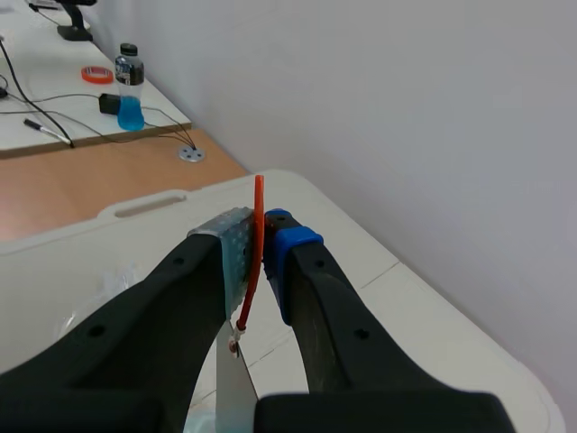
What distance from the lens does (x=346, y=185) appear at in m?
0.757

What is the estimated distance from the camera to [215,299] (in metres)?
0.099

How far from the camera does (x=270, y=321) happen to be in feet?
1.371

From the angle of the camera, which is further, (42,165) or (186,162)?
(186,162)

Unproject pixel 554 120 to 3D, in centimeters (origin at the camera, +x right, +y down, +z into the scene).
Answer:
(34.9, -12.6, 46.5)

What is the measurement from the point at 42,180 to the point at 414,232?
794 millimetres

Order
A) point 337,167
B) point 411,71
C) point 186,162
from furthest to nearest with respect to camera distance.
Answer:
point 186,162, point 337,167, point 411,71

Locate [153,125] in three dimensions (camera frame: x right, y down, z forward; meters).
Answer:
(-0.405, -0.256, 1.015)

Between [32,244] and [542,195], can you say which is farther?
[542,195]

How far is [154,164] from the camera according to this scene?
2.974 ft

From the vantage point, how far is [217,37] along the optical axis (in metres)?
0.900

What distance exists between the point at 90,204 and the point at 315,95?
0.536 meters

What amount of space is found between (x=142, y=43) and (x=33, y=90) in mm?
380

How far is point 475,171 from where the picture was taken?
1.834 ft

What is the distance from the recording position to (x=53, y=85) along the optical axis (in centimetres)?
103.1

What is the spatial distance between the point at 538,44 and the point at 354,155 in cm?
34.4

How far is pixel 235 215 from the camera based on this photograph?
0.393 feet

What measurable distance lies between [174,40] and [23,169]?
1.823ft

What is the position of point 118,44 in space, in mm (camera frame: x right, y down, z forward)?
(-660, -640, 1313)

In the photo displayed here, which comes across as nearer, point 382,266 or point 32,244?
point 32,244

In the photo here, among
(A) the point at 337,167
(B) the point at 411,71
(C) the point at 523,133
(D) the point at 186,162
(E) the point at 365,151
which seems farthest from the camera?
(D) the point at 186,162

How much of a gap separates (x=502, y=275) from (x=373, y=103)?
37.1cm

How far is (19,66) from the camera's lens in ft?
3.478
